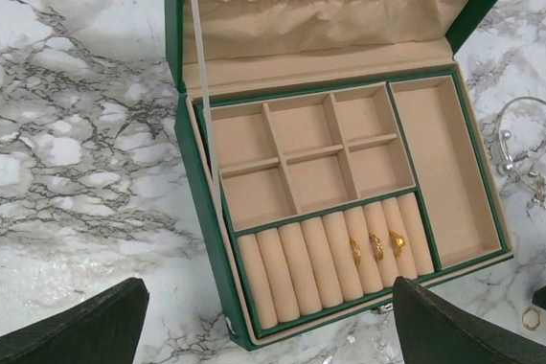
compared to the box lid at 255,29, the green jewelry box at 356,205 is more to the right in this shot.
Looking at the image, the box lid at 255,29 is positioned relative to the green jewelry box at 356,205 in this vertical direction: up.
